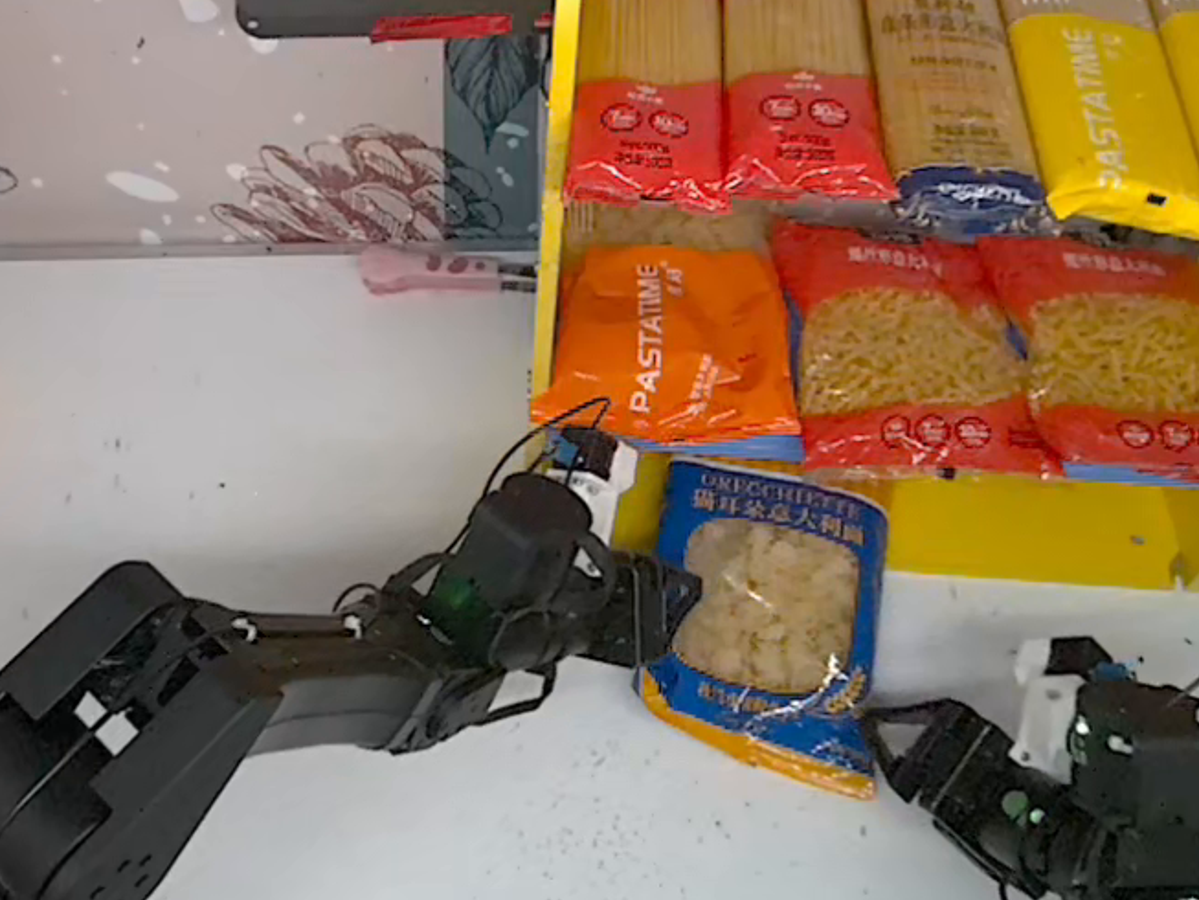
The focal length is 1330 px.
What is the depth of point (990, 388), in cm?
89.8
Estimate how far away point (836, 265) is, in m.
0.953
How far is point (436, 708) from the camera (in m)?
0.707
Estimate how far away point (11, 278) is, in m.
1.222
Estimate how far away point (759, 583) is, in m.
0.951
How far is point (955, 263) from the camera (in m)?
0.967
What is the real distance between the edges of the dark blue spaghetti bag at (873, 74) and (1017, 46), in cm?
8.6
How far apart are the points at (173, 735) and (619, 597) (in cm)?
38.0
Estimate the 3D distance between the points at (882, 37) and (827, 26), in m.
0.032
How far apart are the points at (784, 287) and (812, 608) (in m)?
0.228
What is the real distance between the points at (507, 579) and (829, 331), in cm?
33.8
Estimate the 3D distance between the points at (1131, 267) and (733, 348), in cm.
29.7
